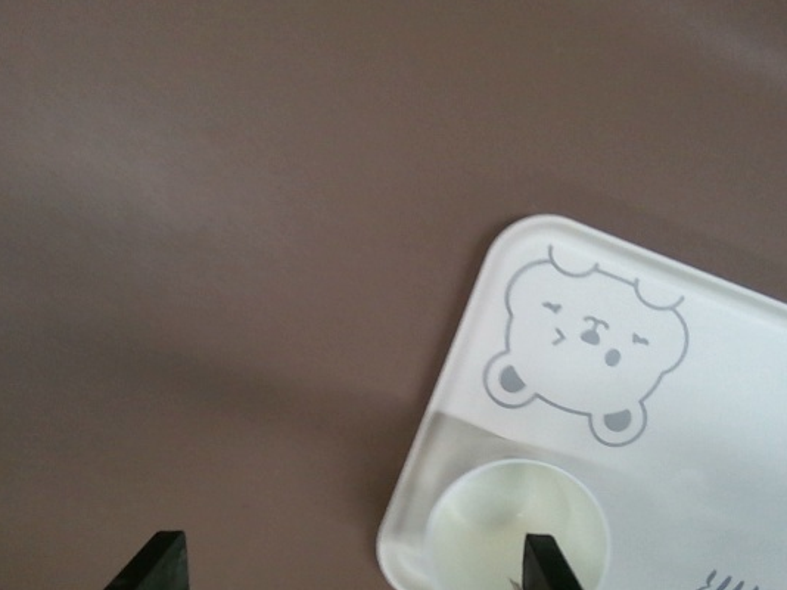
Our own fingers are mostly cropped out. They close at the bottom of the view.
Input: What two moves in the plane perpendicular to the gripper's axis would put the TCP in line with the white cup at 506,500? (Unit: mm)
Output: right by 74 mm, down by 36 mm
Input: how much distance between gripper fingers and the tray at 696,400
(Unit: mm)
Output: ~234 mm
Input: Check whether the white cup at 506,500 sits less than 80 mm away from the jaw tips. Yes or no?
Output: no
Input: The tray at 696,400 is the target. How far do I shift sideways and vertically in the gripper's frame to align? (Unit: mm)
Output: right by 178 mm, up by 21 mm
